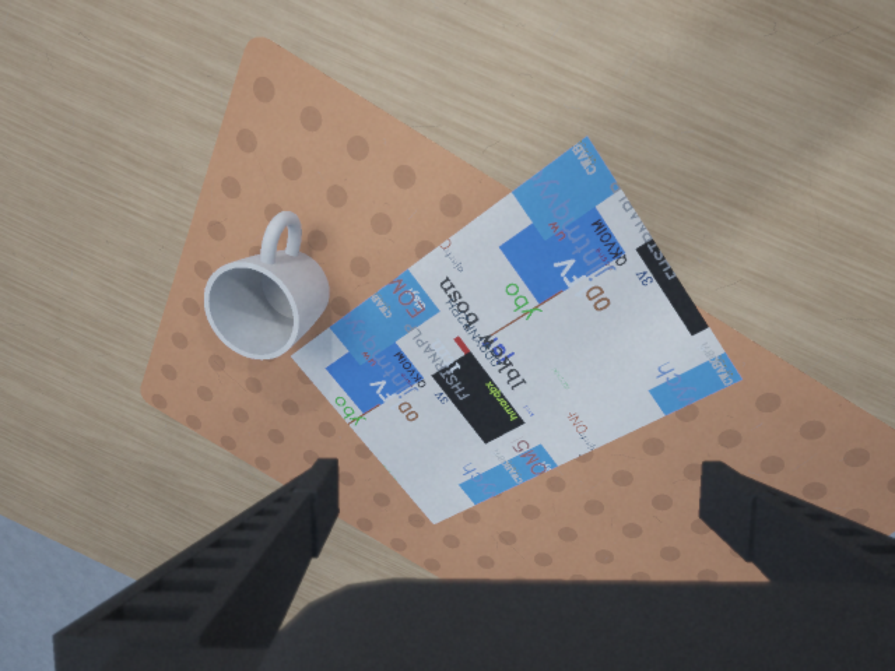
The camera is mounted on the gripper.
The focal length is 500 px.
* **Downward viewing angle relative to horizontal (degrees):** 65
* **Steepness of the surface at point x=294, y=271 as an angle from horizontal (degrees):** 86
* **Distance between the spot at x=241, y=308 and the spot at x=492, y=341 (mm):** 201
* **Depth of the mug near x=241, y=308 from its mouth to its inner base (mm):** 62
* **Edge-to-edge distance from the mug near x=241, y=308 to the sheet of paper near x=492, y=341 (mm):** 12
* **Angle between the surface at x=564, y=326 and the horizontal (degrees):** 0
